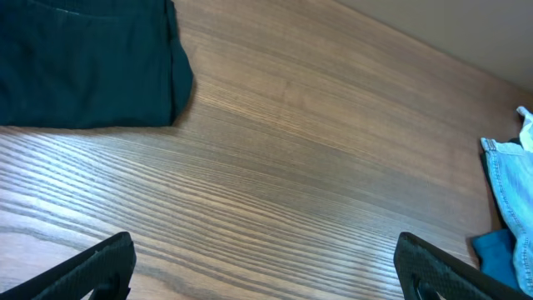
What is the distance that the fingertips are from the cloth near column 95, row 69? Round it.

14 in

